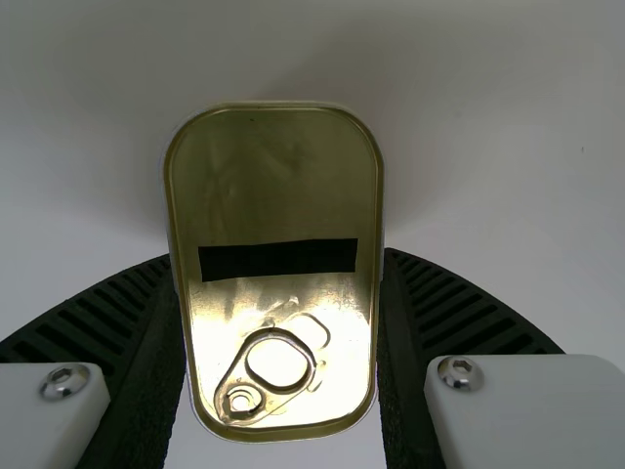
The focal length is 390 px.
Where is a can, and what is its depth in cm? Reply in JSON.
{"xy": [271, 183], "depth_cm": 9.7}
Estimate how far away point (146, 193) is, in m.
0.143
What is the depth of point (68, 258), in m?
0.148
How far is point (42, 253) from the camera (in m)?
0.147
